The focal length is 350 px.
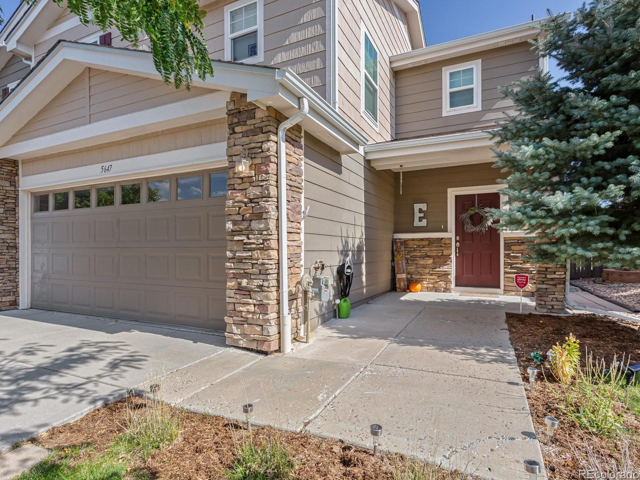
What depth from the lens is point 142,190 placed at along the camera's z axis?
5.43 m

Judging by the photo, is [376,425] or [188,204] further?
[188,204]

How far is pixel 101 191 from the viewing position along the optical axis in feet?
19.5

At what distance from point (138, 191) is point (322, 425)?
4689 mm

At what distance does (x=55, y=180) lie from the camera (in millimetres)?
6316

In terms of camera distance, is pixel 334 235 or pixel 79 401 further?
pixel 334 235

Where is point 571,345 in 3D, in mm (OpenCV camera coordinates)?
(2196, 918, 3065)

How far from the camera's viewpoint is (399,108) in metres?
8.34

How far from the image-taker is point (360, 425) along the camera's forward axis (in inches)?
93.4

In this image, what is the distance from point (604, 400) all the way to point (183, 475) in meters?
2.71

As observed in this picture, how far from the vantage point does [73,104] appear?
564cm

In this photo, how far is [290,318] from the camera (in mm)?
4079

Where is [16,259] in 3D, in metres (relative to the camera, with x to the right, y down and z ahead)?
(-5.89, 0.38, 6.81)

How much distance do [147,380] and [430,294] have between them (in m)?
6.03

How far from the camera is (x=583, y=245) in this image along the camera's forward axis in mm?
4076

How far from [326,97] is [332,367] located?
384 cm

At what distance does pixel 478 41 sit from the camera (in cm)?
729

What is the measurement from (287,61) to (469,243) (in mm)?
5252

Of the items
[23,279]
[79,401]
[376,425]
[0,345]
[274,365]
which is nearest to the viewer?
[376,425]

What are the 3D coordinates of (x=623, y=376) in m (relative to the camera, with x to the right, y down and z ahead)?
(2.31, 1.04, 2.67)

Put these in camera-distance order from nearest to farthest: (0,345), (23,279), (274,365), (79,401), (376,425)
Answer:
(376,425) → (79,401) → (274,365) → (0,345) → (23,279)

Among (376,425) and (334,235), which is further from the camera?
(334,235)

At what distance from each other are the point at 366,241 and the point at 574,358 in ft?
13.2
